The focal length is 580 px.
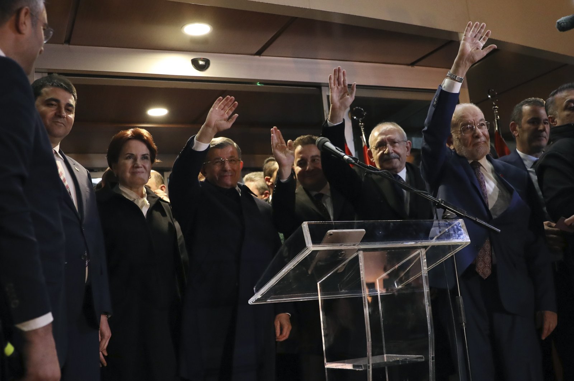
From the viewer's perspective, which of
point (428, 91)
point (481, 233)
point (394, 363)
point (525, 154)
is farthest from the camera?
point (428, 91)

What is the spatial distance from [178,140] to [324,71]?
2132mm

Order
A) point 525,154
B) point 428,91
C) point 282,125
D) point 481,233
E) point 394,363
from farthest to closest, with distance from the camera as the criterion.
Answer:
point 282,125, point 428,91, point 525,154, point 481,233, point 394,363

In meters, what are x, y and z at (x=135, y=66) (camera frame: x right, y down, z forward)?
(-1.06, -0.87, 4.07)

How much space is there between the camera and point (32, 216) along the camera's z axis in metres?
1.39

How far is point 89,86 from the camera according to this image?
441 cm

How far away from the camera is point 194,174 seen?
2668 mm

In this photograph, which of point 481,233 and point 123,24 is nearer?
point 481,233

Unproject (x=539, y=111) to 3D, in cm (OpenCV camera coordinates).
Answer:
(154, -48, 354)

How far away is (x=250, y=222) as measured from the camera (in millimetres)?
2807

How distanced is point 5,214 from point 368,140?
4.19m

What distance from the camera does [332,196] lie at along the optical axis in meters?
2.97

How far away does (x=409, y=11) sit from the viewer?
13.3 ft

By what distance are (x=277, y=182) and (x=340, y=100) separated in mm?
498

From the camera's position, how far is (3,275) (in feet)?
3.84

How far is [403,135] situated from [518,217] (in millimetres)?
699

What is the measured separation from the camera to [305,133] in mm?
6414

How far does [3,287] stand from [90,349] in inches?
38.6

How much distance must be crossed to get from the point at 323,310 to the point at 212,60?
293 cm

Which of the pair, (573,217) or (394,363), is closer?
(394,363)

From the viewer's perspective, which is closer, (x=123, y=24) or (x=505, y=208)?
(x=505, y=208)

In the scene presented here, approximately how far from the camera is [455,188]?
2.68 m

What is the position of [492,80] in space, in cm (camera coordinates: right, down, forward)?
(205, -109, 579)
